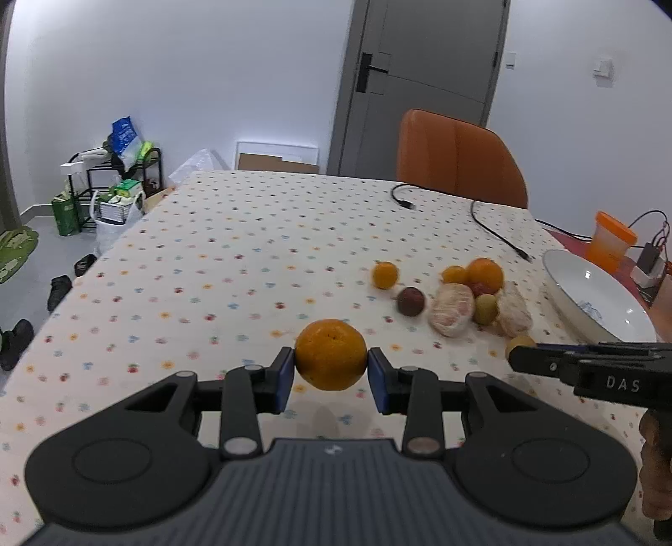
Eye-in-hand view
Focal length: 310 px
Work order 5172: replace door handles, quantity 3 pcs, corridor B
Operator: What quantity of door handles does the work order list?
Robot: The work order lists 3 pcs.
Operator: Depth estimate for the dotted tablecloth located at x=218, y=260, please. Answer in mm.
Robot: 288 mm
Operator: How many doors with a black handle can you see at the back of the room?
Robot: One door
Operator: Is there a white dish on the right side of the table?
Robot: Yes, there is a white dish on the right side of the table.
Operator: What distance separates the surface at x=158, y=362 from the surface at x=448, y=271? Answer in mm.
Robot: 272 mm
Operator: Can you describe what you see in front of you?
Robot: A black gripper reaches over a table with a dotted cloth, with an orange between its jaws and other fruit, cables and a white dish further back.
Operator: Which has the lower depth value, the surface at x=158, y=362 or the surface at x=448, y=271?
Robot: the surface at x=158, y=362
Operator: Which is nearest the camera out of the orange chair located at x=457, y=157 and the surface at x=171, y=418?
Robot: the surface at x=171, y=418
